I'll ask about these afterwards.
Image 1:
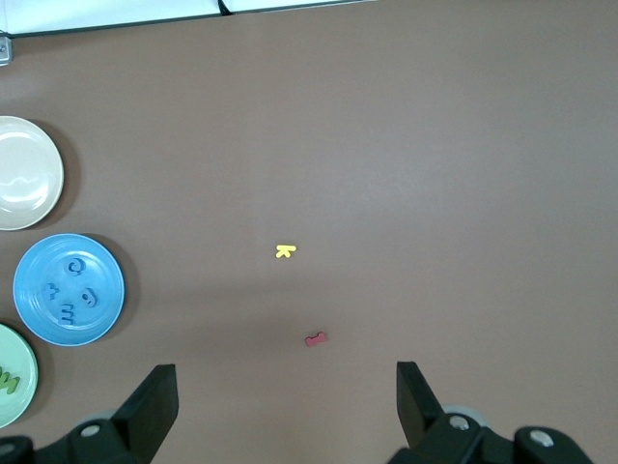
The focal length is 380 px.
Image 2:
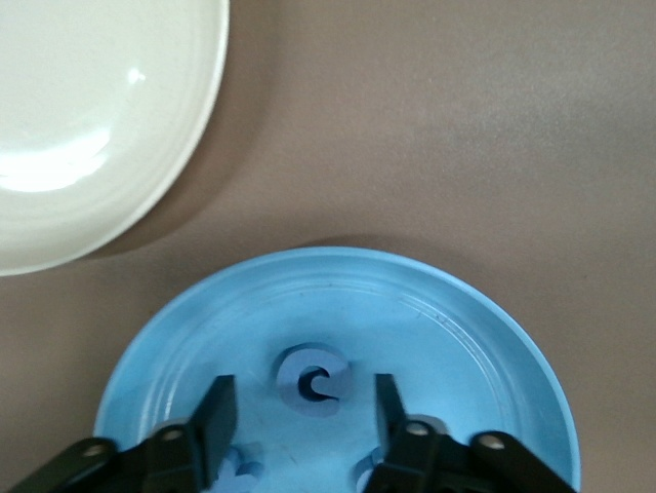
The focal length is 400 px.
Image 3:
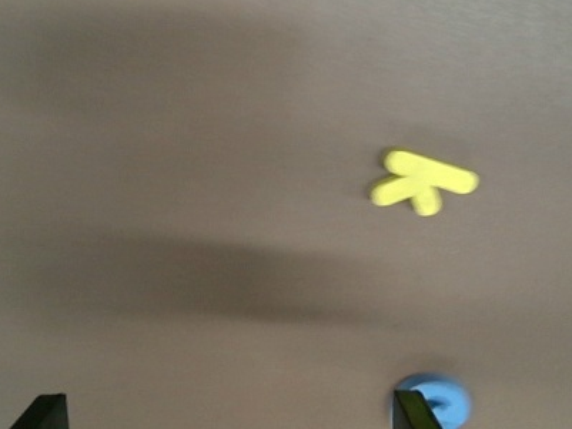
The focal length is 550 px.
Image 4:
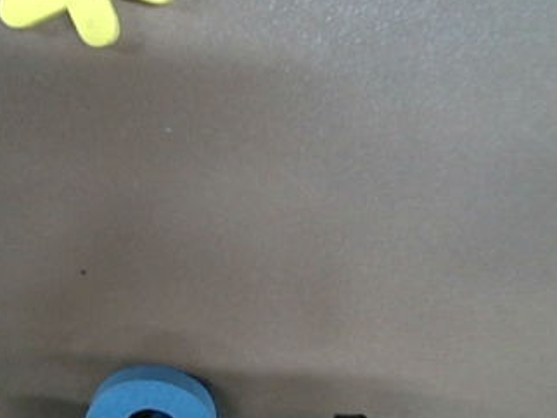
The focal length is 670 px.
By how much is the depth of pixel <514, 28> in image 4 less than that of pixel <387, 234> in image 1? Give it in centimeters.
50.0cm

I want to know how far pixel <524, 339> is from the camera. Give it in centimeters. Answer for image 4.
16.8cm

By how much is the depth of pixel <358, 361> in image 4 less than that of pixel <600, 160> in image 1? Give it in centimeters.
46.8cm

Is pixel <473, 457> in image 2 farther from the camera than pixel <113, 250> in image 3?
no

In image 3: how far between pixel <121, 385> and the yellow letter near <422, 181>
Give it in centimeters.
15.6cm

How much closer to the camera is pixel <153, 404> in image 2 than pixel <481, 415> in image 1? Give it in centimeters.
47.8cm

